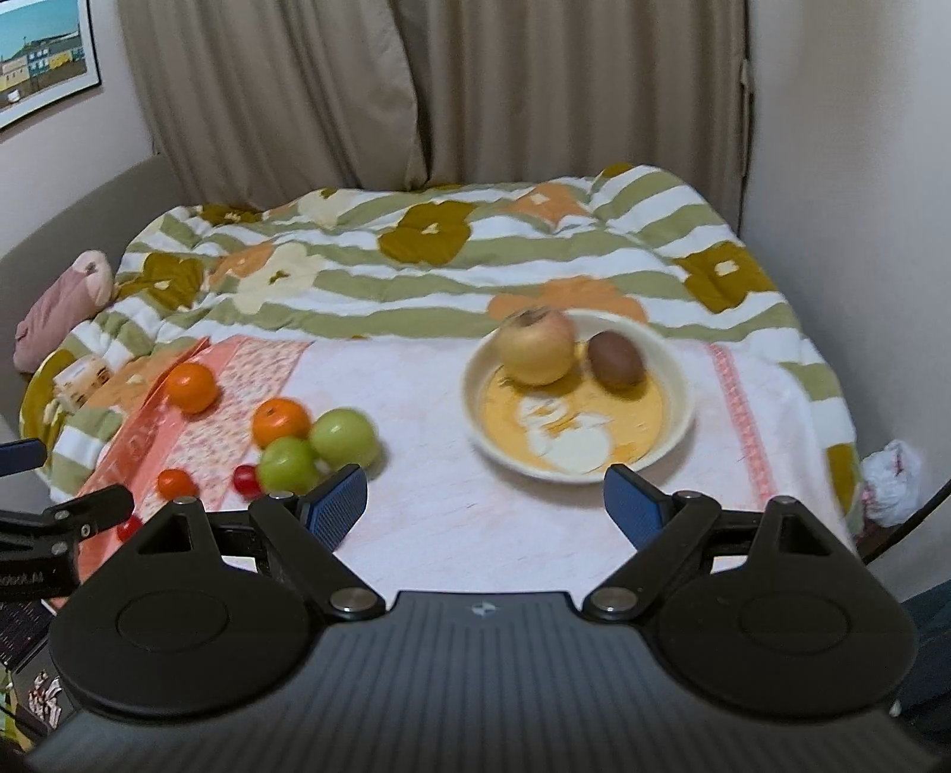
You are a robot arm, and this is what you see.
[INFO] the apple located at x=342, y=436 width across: 2.2 inches
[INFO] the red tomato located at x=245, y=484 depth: 13.1 inches
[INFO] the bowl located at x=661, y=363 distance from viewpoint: 15.2 inches
